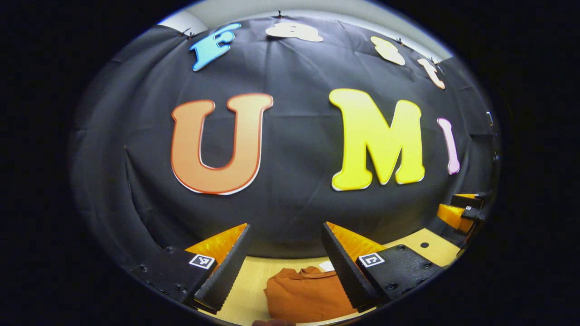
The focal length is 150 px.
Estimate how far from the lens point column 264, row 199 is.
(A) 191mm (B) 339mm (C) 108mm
(B) 339mm
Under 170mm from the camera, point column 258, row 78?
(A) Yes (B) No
(B) No
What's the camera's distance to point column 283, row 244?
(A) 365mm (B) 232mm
(A) 365mm
